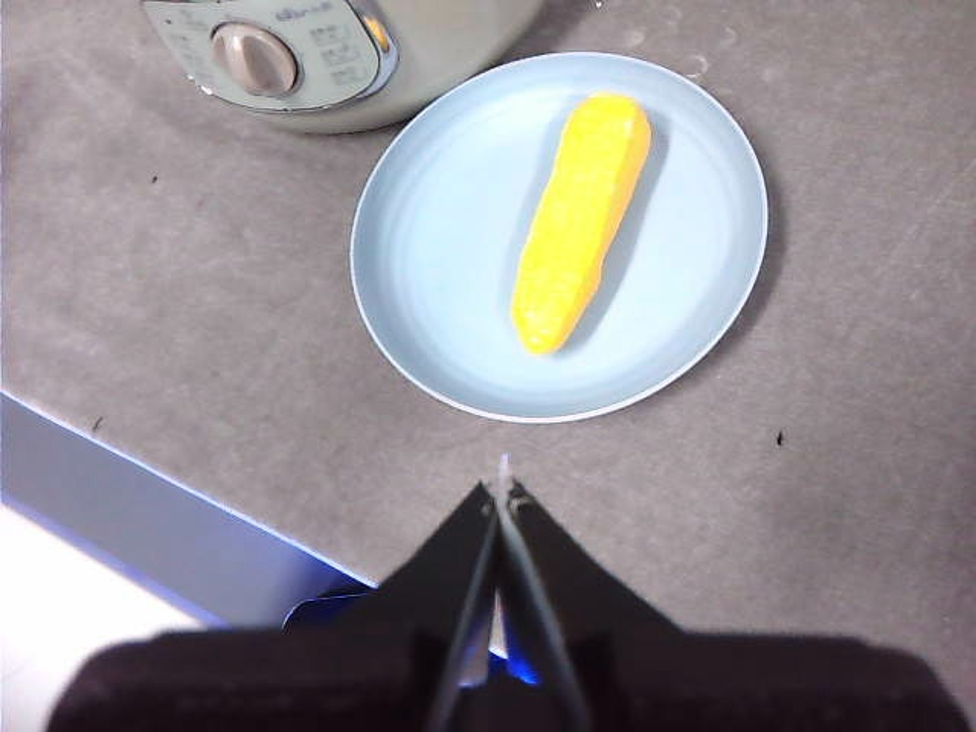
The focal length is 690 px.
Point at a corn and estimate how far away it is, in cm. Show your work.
Pixel: (580, 221)
Edges: (530, 353), (622, 94)
Size in pixels = sqrt((622 - 530)^2 + (353 - 94)^2) = 275 px
Actual size: about 13.1 cm
Depth = focal length * actual size / size in pixels = 690 * 13.1 / 275 = 32.9 cm
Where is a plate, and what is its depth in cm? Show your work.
Pixel: (426, 258)
Edges: (385, 354), (735, 120)
Size in pixels = sqrt((735 - 385)^2 + (354 - 120)^2) = 421 px
Actual size: about 19.9 cm
Depth = focal length * actual size / size in pixels = 690 * 19.9 / 421 = 32.6 cm
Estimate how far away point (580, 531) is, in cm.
29.8
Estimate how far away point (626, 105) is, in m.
0.32
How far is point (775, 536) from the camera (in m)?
0.28
